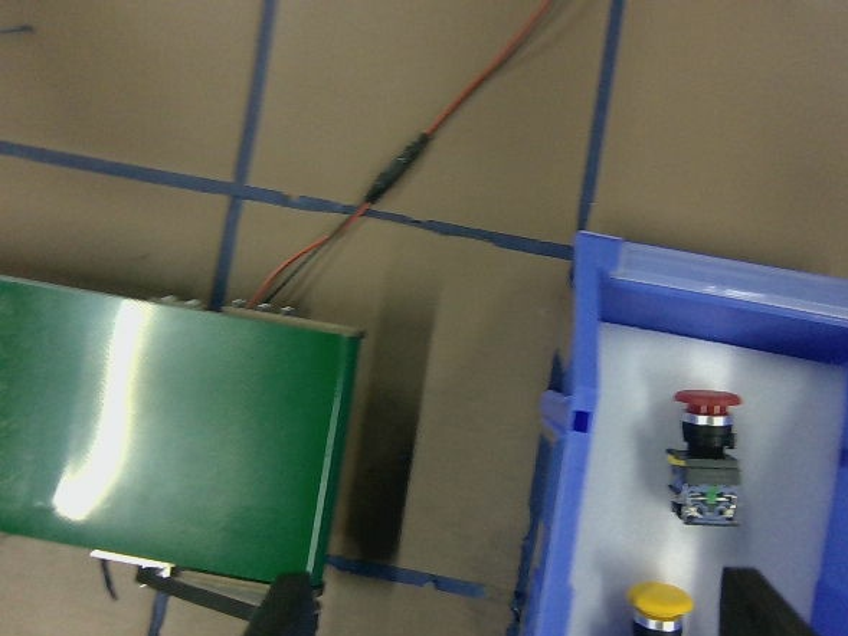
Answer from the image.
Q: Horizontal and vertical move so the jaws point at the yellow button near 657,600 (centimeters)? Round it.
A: 10 right, then 12 down
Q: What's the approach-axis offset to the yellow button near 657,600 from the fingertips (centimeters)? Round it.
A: 23
